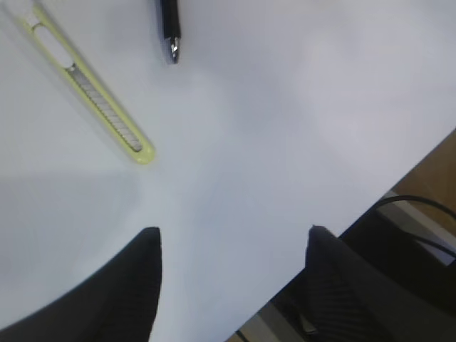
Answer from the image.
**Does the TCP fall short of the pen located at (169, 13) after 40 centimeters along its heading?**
no

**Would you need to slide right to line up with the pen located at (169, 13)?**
no

